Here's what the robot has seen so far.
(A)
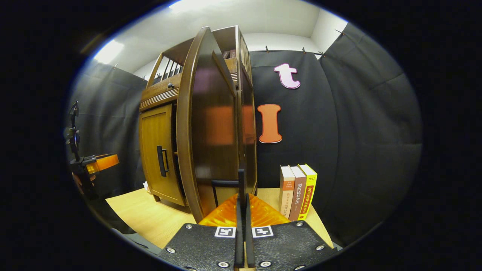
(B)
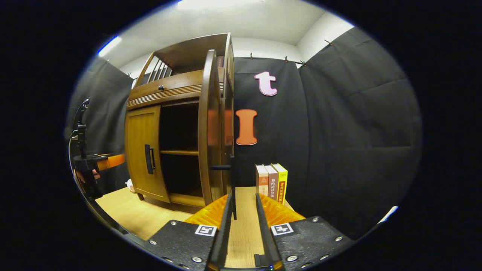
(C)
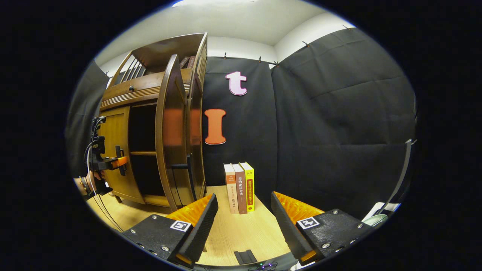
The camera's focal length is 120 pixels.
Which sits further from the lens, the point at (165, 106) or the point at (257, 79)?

point at (257, 79)

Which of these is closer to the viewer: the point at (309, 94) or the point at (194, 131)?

point at (194, 131)

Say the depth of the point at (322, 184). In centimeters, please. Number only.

65.2

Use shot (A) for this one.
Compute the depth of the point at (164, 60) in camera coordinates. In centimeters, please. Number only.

107.0

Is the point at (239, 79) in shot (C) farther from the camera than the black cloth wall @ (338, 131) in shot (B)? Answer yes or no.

Yes.

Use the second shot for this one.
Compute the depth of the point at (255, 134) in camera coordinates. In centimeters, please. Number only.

101.2

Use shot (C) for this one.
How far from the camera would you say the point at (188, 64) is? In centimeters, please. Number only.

60.7

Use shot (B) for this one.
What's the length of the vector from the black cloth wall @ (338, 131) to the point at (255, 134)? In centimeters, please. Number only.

68.0

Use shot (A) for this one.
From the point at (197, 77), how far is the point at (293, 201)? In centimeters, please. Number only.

53.0

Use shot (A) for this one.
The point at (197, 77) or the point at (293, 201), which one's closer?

point at (197, 77)

